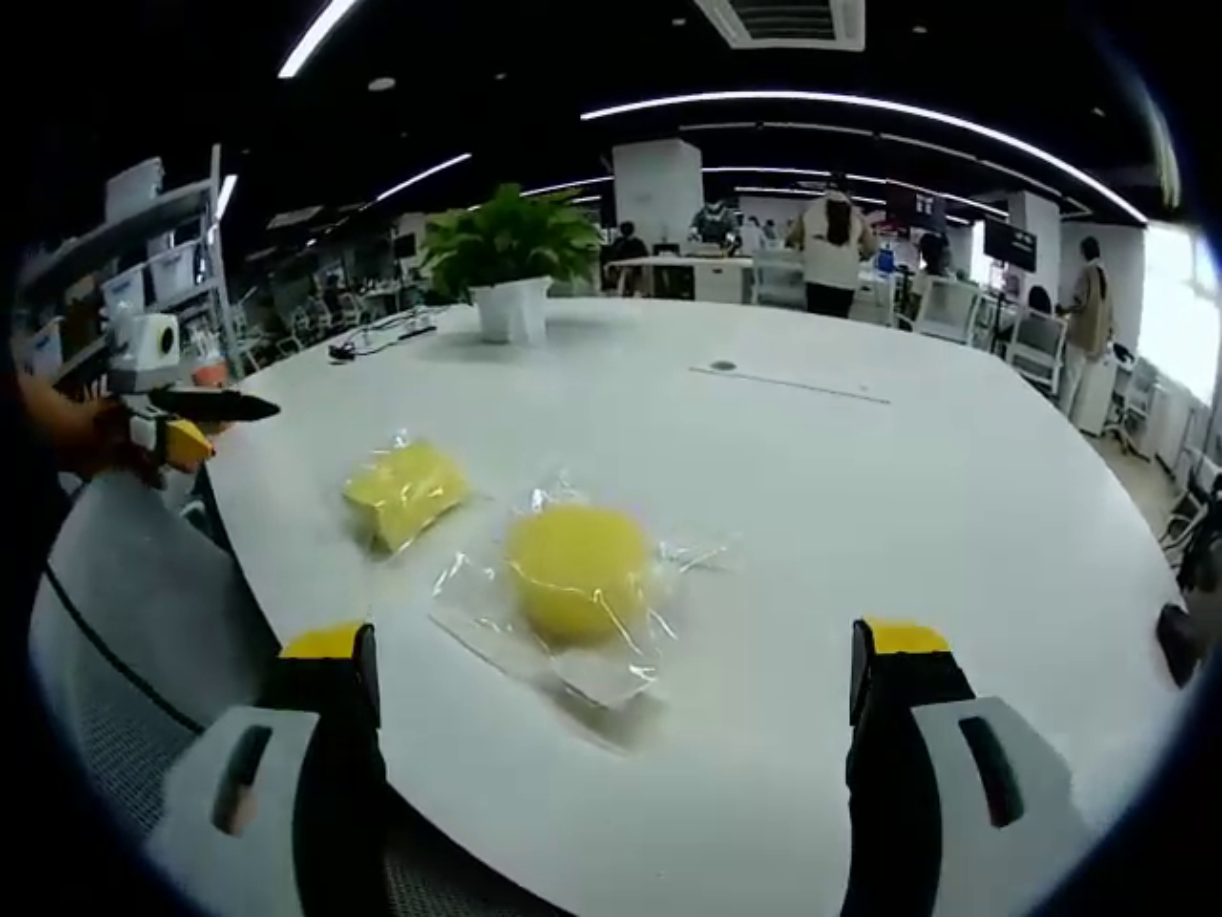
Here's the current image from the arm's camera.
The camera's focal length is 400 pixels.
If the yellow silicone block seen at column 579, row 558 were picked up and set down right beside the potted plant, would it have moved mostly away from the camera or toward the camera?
away from the camera
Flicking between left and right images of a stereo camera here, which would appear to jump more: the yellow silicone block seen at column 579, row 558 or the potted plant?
the yellow silicone block
